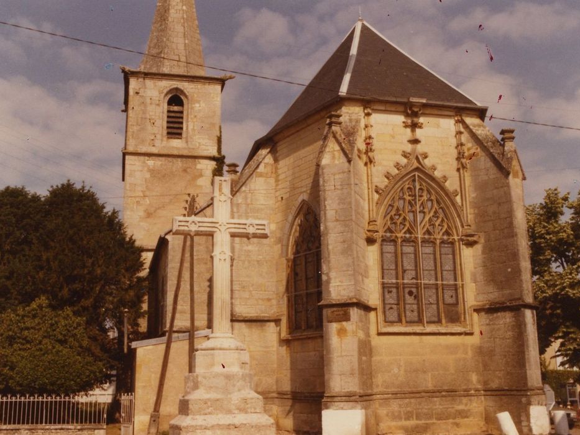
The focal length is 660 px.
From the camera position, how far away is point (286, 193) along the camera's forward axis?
15703mm

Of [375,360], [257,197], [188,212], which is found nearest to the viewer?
[375,360]

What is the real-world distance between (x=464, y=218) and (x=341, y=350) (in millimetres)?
4416

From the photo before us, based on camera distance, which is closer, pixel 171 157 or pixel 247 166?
pixel 247 166

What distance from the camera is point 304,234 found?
1497 centimetres

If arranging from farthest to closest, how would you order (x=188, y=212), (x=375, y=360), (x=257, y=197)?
1. (x=188, y=212)
2. (x=257, y=197)
3. (x=375, y=360)

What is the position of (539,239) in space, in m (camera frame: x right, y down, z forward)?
(8.03, 0.71, 21.07)

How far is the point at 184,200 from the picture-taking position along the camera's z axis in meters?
25.5

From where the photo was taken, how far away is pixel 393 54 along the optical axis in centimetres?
1719

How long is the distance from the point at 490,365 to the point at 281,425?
4650 millimetres

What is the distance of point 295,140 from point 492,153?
15.0ft

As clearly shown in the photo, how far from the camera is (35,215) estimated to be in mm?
23432

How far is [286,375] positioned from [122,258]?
9.23 metres

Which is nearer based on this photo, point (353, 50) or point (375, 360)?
point (375, 360)

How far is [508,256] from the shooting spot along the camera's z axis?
1372 cm

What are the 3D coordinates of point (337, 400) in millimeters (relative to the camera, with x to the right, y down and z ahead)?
(866, 3354, 12010)

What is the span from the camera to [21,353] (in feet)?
56.4

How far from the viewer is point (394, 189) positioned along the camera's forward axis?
47.1 ft

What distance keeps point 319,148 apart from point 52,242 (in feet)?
33.9

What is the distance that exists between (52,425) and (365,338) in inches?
288

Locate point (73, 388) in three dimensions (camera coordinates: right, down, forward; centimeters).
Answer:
(-562, 444, 1697)

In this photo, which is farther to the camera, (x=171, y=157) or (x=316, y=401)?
(x=171, y=157)

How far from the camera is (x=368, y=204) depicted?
14.1 meters
